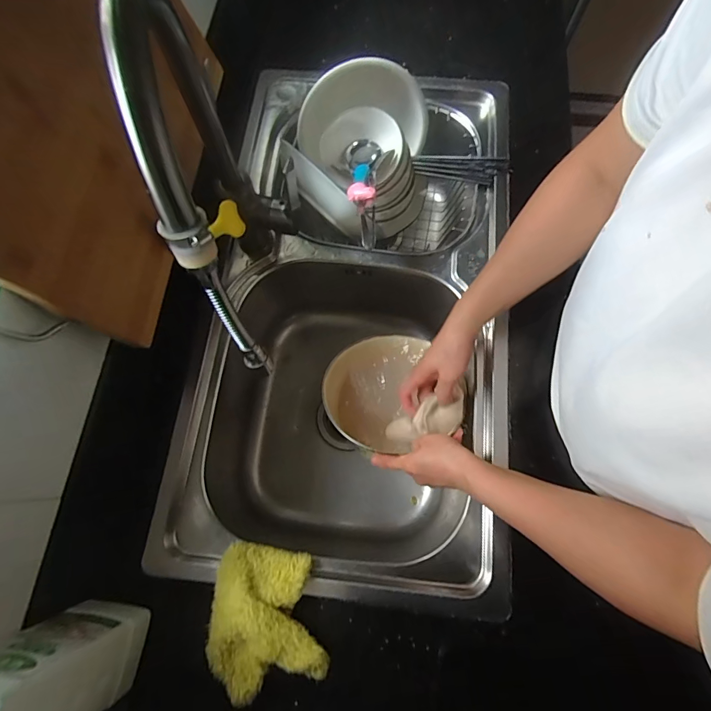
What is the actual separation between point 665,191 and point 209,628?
53.7 cm

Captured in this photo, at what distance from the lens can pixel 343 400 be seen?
0.60 meters

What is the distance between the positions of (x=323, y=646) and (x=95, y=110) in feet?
1.81

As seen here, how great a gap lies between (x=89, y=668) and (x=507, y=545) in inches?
16.24

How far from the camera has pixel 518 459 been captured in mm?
480

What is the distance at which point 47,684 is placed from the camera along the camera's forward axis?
0.30 meters

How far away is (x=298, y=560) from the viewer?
448 mm

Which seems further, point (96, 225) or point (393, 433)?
point (393, 433)

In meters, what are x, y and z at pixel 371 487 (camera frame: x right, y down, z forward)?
(0.027, 0.215, 0.658)

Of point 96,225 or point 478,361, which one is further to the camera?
point 478,361

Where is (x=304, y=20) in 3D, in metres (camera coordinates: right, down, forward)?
(-0.112, -0.737, 0.889)

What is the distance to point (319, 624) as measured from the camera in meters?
0.42

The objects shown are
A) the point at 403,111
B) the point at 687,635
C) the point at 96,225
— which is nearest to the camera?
the point at 687,635

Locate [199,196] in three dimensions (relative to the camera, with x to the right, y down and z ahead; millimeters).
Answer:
(-179, -182, 462)

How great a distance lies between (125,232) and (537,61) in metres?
1.50

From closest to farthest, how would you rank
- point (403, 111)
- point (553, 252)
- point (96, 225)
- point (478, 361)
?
point (96, 225), point (553, 252), point (478, 361), point (403, 111)

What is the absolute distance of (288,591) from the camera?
0.42 meters

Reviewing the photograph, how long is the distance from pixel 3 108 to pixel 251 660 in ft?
1.71

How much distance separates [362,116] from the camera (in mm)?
549

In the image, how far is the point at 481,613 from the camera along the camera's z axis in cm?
42.6

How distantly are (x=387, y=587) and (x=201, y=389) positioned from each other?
324mm

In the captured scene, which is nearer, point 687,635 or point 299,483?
point 687,635

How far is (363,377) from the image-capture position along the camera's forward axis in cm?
61.2
